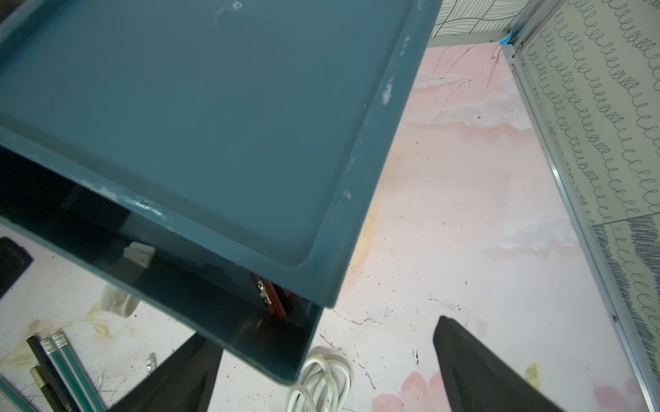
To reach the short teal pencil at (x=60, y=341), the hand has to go left.
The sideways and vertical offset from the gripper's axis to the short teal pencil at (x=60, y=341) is 31 cm left and 17 cm down.
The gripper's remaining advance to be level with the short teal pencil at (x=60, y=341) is 11 cm.
